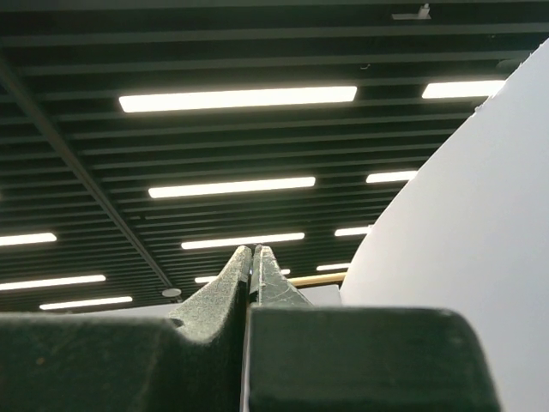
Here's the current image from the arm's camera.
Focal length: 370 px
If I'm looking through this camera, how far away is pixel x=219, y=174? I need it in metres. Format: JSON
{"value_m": 2.66}

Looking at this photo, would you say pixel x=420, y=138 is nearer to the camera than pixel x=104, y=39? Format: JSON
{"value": false}

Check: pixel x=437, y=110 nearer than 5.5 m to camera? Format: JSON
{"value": true}

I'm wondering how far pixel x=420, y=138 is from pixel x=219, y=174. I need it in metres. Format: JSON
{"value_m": 1.47}

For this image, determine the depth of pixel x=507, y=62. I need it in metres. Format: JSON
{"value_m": 2.13}

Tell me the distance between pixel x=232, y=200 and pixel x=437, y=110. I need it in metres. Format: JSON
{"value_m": 1.59}

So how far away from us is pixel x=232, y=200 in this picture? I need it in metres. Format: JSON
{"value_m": 2.94}

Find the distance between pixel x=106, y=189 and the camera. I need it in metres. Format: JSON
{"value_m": 2.61}

